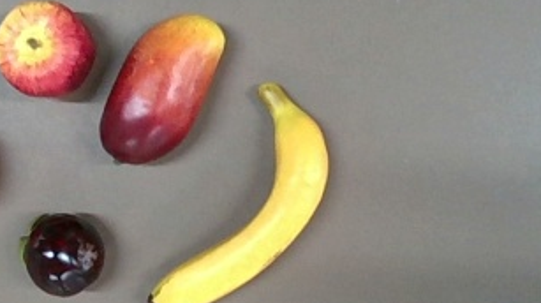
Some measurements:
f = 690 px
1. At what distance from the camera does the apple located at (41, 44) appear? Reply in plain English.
The apple located at (41, 44) lies at roughly 474 mm from the camera.
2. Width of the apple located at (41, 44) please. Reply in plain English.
To fit around the apple located at (41, 44), the fingers should spread 69 mm.
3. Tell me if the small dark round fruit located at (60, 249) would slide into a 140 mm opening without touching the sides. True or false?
True
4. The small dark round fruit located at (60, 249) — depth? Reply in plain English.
From the viewpoint of this photo, the small dark round fruit located at (60, 249) is 494 mm away.
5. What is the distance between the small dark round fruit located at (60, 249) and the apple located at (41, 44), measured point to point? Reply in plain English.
Taking depth into account, the small dark round fruit located at (60, 249) and the apple located at (41, 44) are 146 mm apart.
